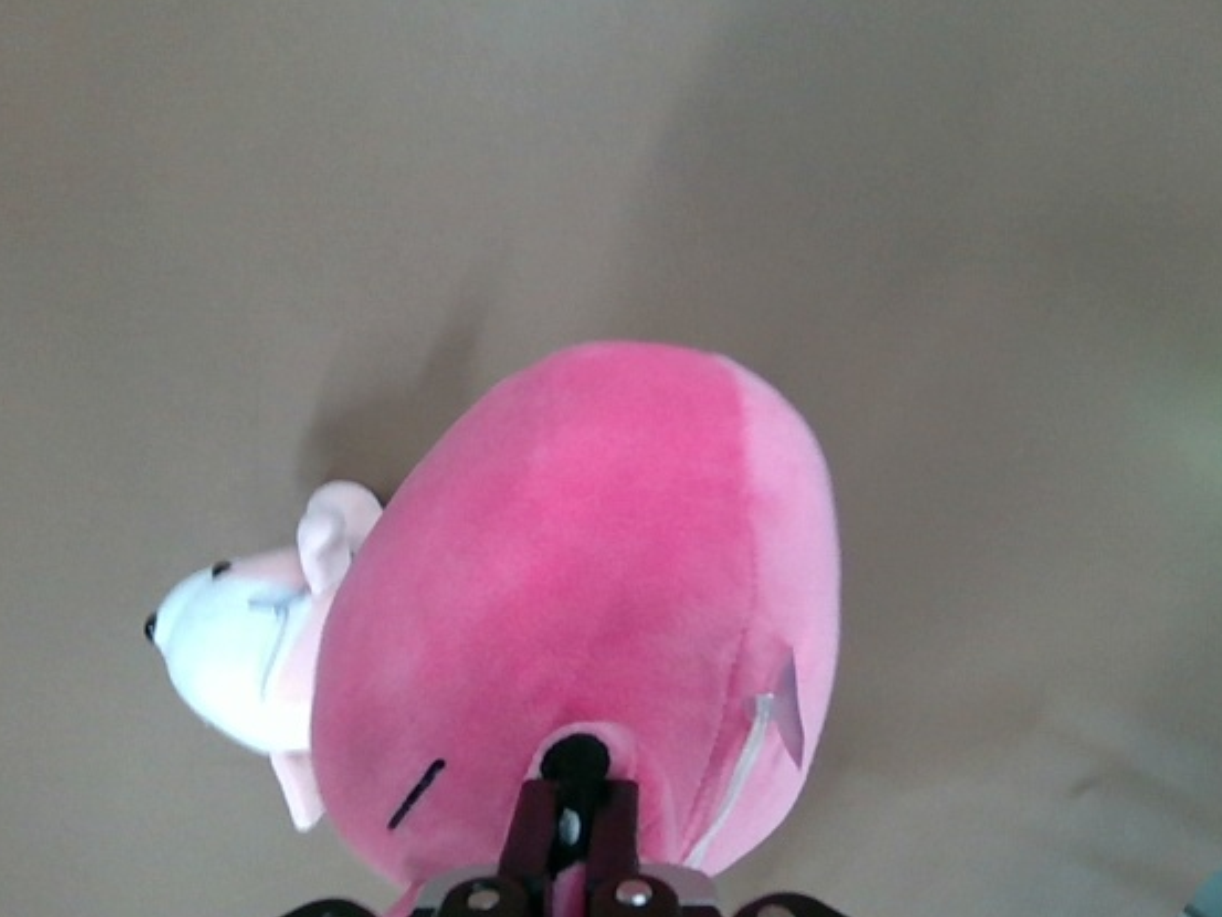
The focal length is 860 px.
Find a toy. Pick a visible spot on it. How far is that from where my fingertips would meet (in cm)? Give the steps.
Where the fingertips would meet: at (578, 825), depth ≈ 16.4 cm
Toy: at (608, 560), depth ≈ 19.1 cm
Forward = object depth − fingertip depth = 19.1 − 16.4 = 2.7 cm
Right of the fingertips ≈ 0.5 cm
Down from the fingertips ≈ -4.9 cm
Distance = √(forward² + right² + down²) = √(2.7² + 0.5² + (-4.9)²) = 5.6 cm
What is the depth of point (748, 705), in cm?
19.8
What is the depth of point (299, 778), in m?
0.444
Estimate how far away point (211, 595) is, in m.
0.408
